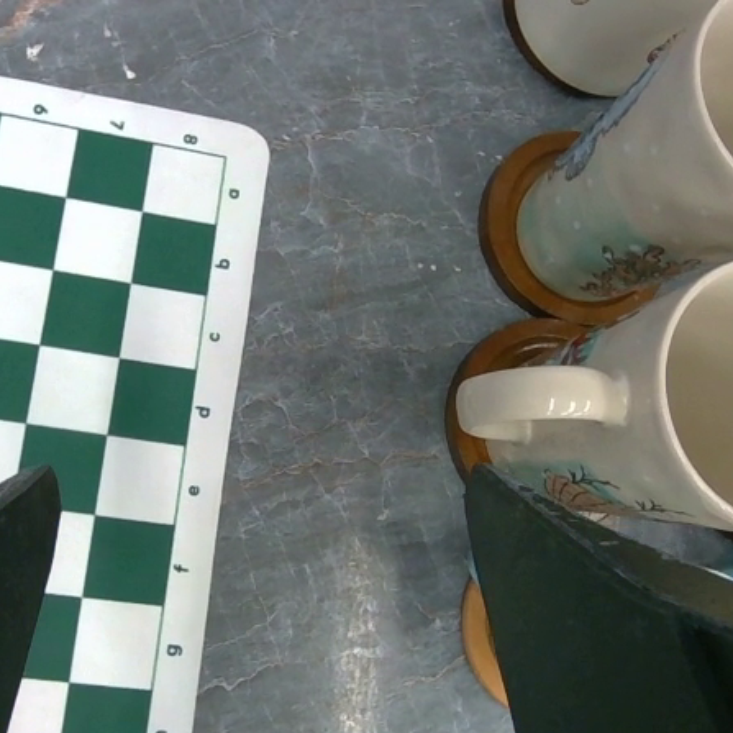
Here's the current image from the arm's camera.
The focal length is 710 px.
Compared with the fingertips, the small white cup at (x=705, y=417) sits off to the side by 18.3 centimetres right.
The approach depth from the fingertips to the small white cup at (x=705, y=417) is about 9.8 centimetres.
